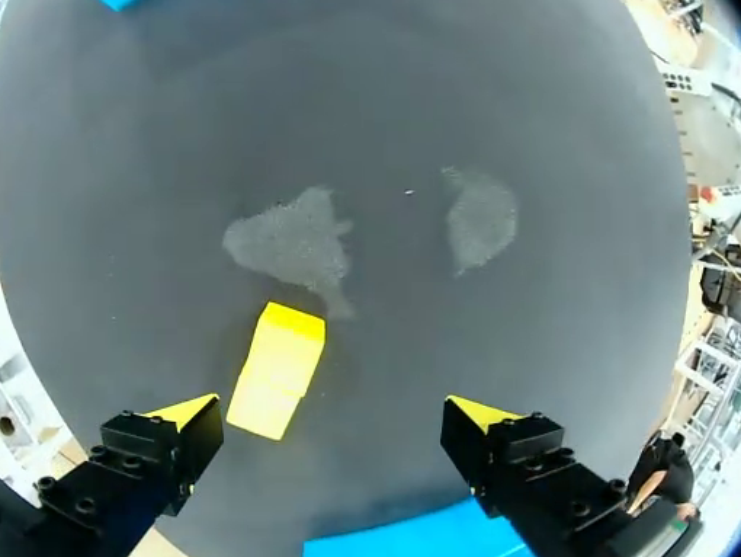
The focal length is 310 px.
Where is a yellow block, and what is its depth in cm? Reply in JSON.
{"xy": [289, 339], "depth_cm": 13.1}
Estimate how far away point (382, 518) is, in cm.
20.5
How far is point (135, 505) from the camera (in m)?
0.045
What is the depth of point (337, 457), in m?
0.183
